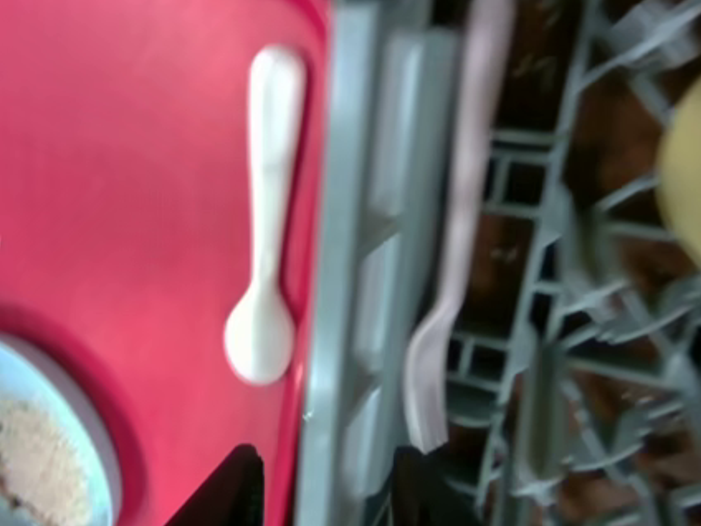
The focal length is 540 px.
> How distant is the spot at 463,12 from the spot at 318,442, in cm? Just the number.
13.8
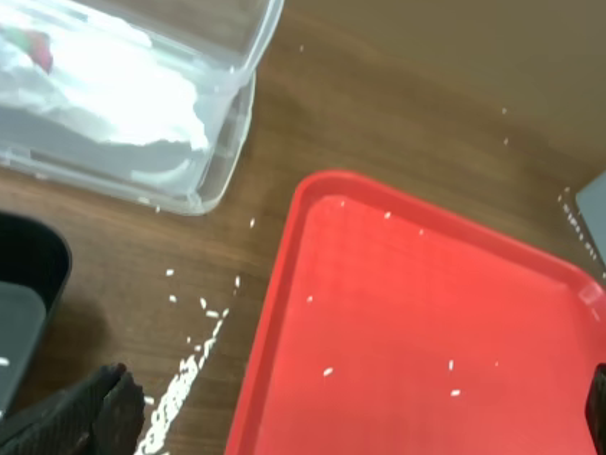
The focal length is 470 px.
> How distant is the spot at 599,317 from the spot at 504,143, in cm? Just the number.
23.7
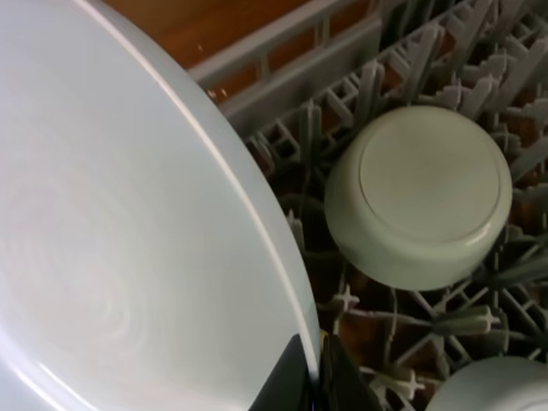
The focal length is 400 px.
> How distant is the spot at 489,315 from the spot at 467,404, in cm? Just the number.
8.0
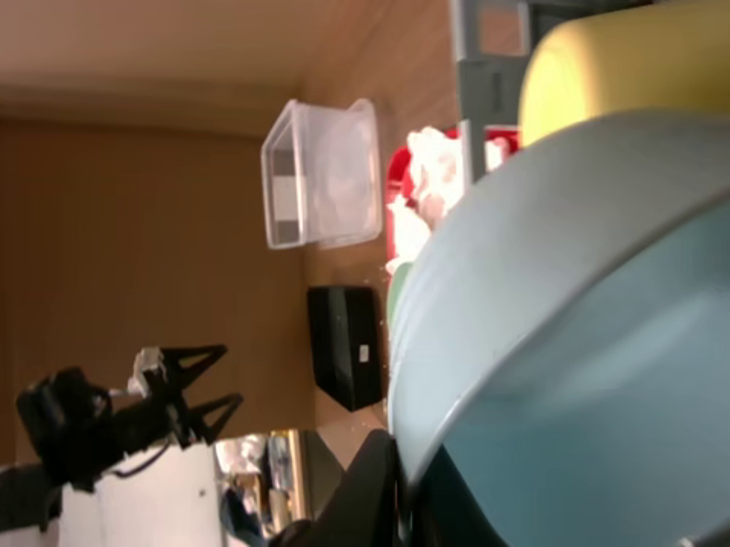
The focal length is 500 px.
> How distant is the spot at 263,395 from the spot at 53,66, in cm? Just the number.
72.4
